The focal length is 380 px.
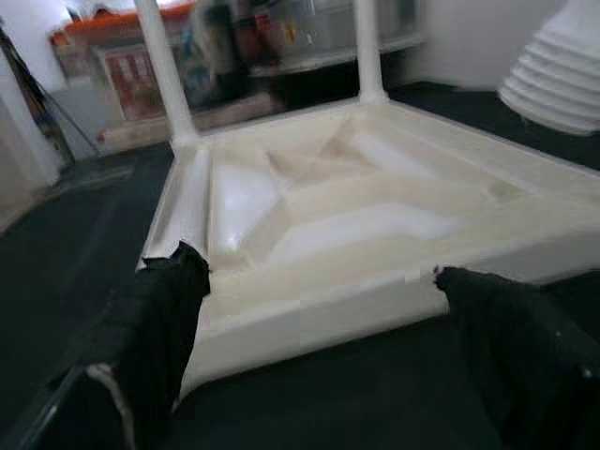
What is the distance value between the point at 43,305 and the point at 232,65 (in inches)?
33.71

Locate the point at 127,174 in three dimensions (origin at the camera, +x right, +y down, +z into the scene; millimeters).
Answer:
(-301, -84, 647)

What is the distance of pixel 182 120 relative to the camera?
1.951 feet

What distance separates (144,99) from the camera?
101.6 cm

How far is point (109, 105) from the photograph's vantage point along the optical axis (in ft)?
3.332

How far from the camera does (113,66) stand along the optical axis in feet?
3.201

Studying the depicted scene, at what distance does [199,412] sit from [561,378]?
7.86 inches

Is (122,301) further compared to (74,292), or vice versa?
(74,292)

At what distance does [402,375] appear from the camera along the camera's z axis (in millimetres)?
209

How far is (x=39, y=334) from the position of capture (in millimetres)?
311

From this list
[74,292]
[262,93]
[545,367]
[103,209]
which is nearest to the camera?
[545,367]

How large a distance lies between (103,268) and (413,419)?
32.9 cm

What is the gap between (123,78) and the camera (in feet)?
3.244

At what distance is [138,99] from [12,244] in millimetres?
644

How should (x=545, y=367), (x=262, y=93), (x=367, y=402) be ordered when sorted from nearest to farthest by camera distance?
(x=545, y=367)
(x=367, y=402)
(x=262, y=93)

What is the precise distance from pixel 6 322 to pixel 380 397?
1.095ft

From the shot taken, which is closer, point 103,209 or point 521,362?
point 521,362

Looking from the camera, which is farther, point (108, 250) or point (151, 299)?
point (108, 250)

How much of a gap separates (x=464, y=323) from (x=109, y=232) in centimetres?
45.7

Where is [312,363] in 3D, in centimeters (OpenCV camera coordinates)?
(0.5, 8.3, 22.7)

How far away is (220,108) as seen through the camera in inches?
41.30

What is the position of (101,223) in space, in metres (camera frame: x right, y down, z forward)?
(-0.259, -0.001, 0.484)

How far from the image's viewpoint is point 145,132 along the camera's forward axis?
1.019 meters
